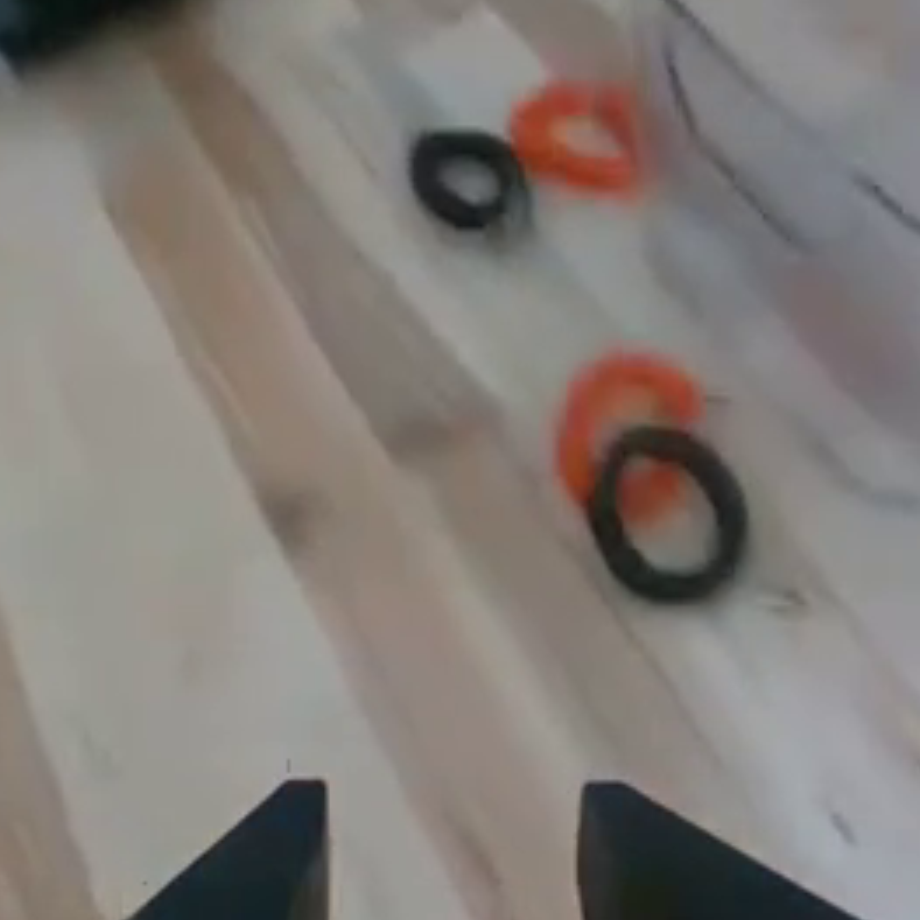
Prompt: For this image, determine the depth of the black keychain @ 666,446. I need it in inches.
Response: 12.7

Prompt: Determine the physical width of the black keychain @ 666,446. I need it in inches.
Response: 1.7

